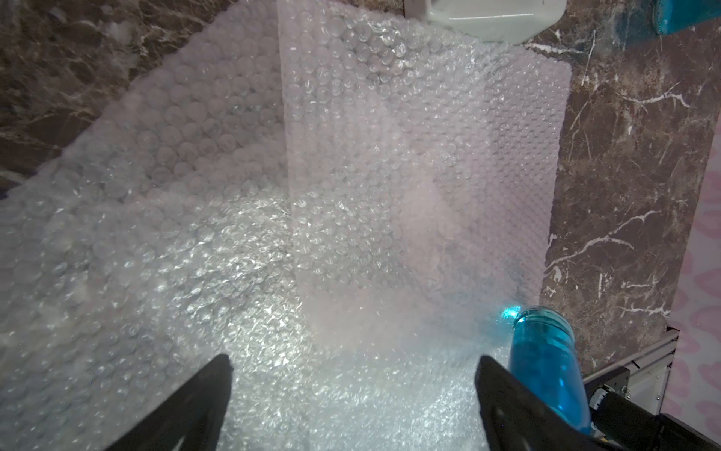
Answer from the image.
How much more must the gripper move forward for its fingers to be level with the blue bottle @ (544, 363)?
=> 8.8 cm
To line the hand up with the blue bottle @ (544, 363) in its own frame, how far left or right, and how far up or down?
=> Right by 17.4 cm, down by 11.9 cm
